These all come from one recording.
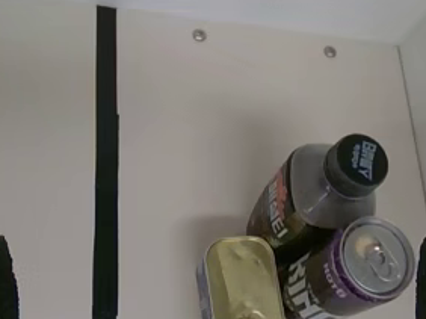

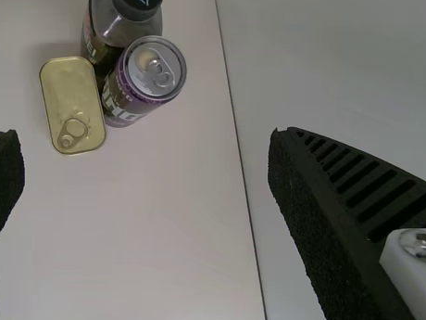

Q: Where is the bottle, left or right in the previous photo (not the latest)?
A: right
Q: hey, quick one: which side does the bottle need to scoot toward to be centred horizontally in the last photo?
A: right
